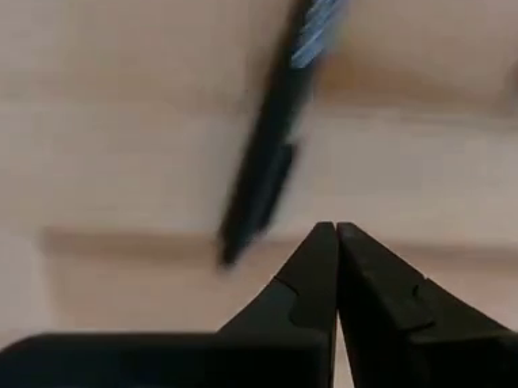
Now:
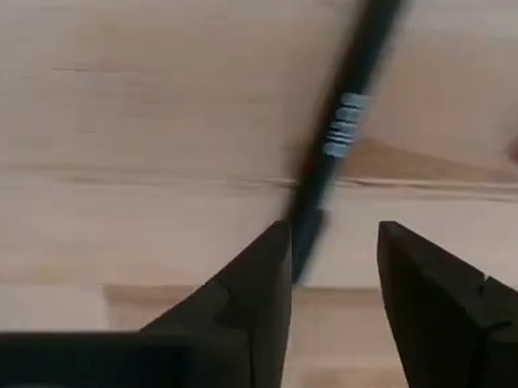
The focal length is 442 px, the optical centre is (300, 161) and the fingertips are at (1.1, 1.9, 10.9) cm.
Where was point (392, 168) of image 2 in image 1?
[373, 91]
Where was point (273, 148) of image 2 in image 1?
[231, 58]
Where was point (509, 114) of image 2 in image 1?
[512, 26]
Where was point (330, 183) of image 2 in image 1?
[300, 109]
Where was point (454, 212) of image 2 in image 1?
[441, 147]
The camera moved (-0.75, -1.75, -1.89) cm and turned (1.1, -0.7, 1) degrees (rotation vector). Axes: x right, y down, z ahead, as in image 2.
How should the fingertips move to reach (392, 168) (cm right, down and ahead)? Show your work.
In image 1: (373, 91)
Lens distortion: small
With the camera's turn undone = (373, 91) rotated by (-1.1, 0.7, -1) degrees = (377, 98)
Shift in y = 98 − 168 = -70 px
Pixels from centre = 98 − 161 = -63 px
Depth = (focal length × move down − pixels from centre × move ahead) / shift = (442 × (-1.75) − (-63) × (-1.89)) / (-70) = (-773.5 − 119.07) / (-70) = -892.57 / (-70) = 12.8 cm
Right of the camera = (x − centre x) × depth / focal length = (392 − 300) × 12.8 / 442 = 2.7 cm
Down from the camera = (y − centre y) × depth / focal length = (168 − 161) × 12.8 / 442 = 0.2 cm
From the fingertips = (right, down, depth) − fingertips = (2.7, 0.2, 12.8) − (1.1, 1.9, 10.9) = (1.6, -1.7, 1.9) cm
If I closed now, would that point be between the fingertips? no
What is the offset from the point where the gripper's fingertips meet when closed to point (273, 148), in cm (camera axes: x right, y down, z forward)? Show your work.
In image 1: (231, 58)
Lens distortion: small
With the camera's turn undone = (231, 58) rotated by (-1.1, 0.7, -1) degrees = (235, 68)
Shift in y = 68 − 148 = -80 px
Pixels from centre = 68 − 161 = -93 px
Depth = (focal length × move down − pixels from centre × move ahead) / shift = (442 × (-1.75) − (-93) × (-1.89)) / (-80) = (-773.5 − 175.77) / (-80) = -949.27 / (-80) = 11.9 cm
Right of the camera = (x − centre x) × depth / focal length = (273 − 300) × 11.9 / 442 = -0.7 cm
Down from the camera = (y − centre y) × depth / focal length = (148 − 161) × 11.9 / 442 = -0.4 cm
From the fingertips = (right, down, depth) − fingertips = (-0.7, -0.4, 11.9) − (1.1, 1.9, 10.9) = (-1.8, -2.3, 1.0) cm
If I closed now, would that point be between the fingertips? no
